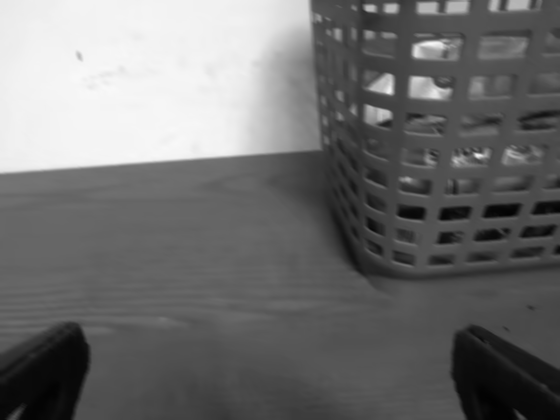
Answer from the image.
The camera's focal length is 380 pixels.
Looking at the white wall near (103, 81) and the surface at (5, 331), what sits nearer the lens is the surface at (5, 331).
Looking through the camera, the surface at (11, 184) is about 55.5 centimetres away.
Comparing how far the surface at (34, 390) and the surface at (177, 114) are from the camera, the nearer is the surface at (34, 390).
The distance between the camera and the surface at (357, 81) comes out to 25.1 centimetres.
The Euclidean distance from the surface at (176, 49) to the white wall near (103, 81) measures 12.0 centimetres.
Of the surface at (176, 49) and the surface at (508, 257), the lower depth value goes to the surface at (508, 257).
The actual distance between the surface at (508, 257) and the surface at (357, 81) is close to 19.4 centimetres.
